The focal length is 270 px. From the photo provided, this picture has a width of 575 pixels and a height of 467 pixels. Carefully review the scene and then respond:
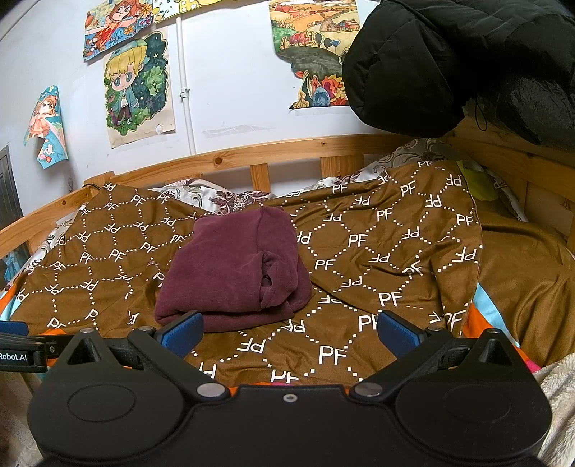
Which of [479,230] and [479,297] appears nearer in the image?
[479,297]

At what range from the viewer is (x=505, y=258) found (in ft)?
0.884

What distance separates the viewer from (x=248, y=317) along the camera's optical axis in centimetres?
33.4

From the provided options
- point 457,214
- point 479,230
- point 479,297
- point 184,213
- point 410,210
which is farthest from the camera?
point 184,213

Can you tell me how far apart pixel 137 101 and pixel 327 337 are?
84.8 centimetres

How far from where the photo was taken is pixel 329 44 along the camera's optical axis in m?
0.588

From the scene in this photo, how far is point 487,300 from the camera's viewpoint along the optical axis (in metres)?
0.241

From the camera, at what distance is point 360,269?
16.29 inches

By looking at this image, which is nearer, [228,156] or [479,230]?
[479,230]

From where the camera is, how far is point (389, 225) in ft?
1.485

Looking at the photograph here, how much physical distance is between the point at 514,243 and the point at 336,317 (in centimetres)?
29.3

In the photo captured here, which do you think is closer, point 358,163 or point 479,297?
point 479,297

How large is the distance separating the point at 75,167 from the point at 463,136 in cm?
127.1

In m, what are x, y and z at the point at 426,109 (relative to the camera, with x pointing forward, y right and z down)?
(0.382, 0.236, -0.244)

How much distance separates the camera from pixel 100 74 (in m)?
0.594

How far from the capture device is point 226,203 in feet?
2.222

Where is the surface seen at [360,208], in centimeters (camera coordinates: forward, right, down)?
(50.4, 13.4, -7.7)

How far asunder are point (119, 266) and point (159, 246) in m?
0.102

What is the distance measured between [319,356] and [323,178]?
0.502m

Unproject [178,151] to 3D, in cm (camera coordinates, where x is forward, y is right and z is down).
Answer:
(73.0, -34.4, -29.7)

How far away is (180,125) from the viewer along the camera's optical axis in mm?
697

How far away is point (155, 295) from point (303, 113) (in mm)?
598

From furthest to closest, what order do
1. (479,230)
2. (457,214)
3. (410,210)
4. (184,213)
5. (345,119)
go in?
(345,119)
(184,213)
(410,210)
(457,214)
(479,230)
